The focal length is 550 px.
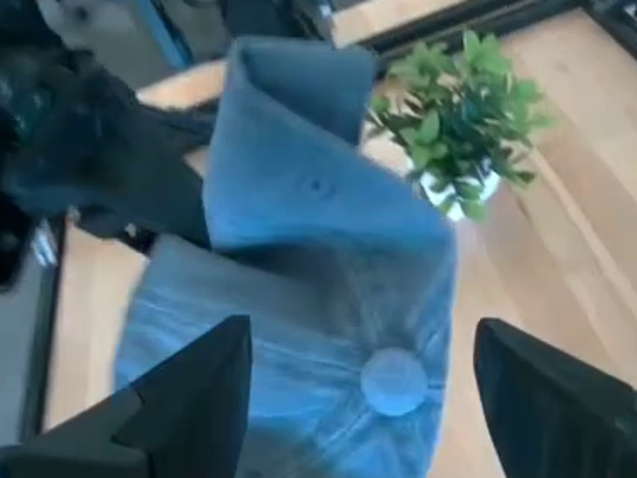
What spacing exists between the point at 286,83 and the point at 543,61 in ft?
1.962

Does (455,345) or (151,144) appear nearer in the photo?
(151,144)

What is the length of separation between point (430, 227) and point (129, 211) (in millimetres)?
127

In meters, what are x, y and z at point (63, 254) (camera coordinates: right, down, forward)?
(-0.334, 0.020, 0.717)

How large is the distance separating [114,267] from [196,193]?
49.7cm

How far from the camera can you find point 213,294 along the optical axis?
0.185m

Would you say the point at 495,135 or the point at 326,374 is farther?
the point at 495,135

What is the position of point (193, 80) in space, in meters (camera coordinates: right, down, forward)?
(-0.192, -0.244, 0.855)

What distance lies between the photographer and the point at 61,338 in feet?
2.058

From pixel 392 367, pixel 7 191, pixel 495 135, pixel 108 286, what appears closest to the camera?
pixel 392 367

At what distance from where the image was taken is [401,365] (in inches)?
5.97

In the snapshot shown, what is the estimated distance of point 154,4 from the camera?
82.97 inches

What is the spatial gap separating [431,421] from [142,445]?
110 mm

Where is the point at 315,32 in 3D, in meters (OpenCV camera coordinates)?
(-0.004, -0.262, 0.710)

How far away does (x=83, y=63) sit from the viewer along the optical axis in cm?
22.7

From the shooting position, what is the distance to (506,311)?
483 millimetres

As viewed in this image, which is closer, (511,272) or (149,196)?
(149,196)

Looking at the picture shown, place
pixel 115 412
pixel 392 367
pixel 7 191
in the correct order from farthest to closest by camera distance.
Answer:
pixel 7 191, pixel 392 367, pixel 115 412

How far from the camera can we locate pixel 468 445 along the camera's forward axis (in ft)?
1.394

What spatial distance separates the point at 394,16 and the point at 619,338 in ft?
1.805

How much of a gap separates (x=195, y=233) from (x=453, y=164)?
316 mm

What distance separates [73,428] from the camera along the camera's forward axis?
0.207 ft

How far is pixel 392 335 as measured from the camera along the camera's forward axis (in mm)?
156
